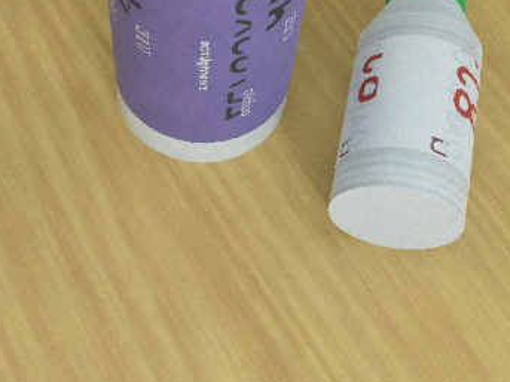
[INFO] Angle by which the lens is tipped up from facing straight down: 27°
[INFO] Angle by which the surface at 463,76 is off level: 38°
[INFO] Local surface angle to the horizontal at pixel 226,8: 90°
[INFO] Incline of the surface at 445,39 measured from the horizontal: 14°
